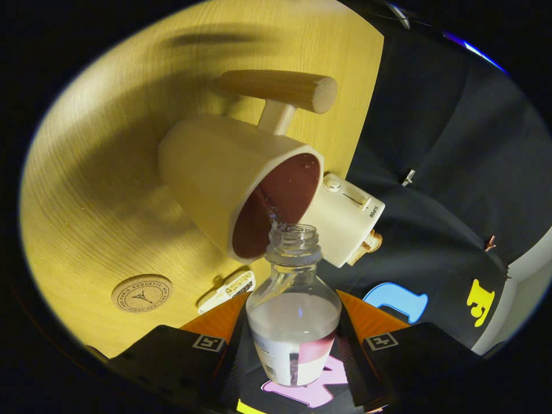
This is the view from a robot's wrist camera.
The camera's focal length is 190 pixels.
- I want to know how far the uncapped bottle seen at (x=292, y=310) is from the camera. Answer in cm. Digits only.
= 8.9
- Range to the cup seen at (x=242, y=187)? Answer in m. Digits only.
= 0.066
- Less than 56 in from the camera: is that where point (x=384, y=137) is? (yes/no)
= Yes.
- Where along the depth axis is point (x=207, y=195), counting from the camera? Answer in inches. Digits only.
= 2.9
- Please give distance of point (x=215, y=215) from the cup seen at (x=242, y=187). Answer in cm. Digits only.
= 1.9
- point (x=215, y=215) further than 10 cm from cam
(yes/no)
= No.
